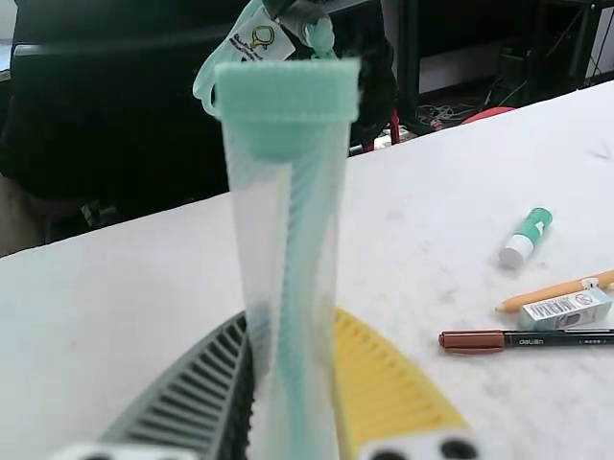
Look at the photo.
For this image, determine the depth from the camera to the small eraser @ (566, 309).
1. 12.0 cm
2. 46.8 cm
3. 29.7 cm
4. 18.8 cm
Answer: 3
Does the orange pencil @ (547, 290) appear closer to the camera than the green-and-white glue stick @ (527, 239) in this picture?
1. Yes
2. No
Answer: 1
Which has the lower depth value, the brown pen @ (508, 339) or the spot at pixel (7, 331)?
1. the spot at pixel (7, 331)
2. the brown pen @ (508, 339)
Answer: 2
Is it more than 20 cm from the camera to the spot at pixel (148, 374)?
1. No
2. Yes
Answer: 2
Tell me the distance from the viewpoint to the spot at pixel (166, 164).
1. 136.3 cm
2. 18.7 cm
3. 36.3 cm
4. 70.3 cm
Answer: 4
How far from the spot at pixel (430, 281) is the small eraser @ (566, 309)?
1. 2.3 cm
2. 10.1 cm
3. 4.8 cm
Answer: 2
